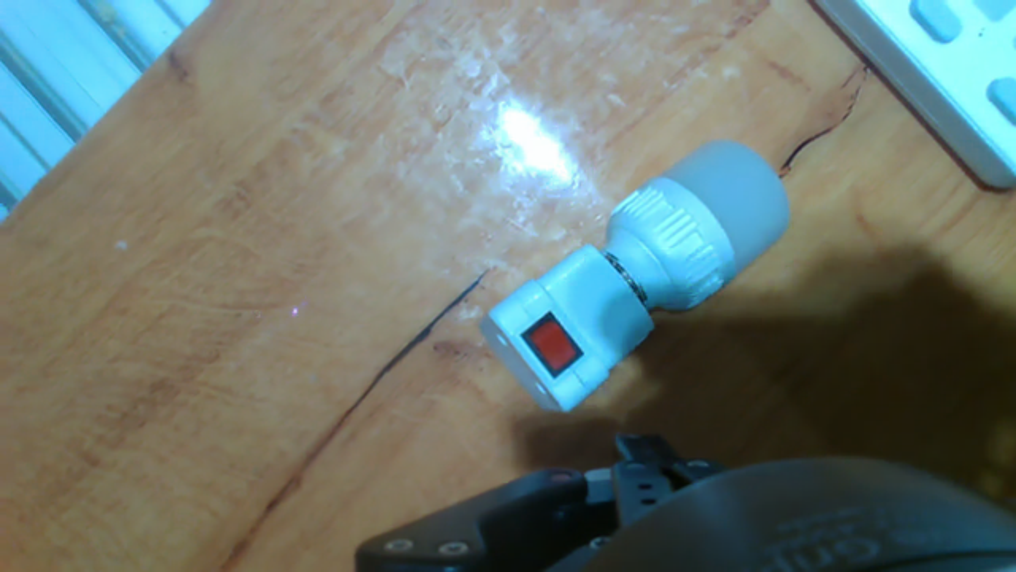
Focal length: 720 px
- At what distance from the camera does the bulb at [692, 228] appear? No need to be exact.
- Roughly 10 inches.
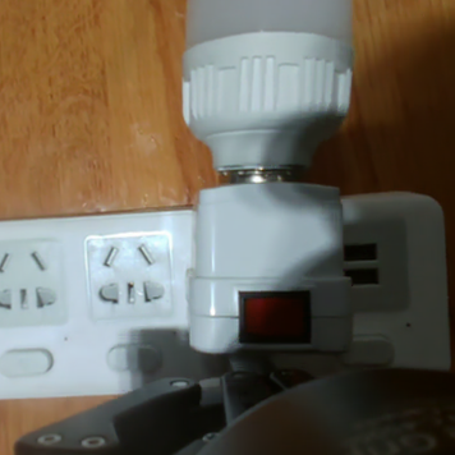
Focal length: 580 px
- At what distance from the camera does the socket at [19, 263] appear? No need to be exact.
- Roughly 9 inches.
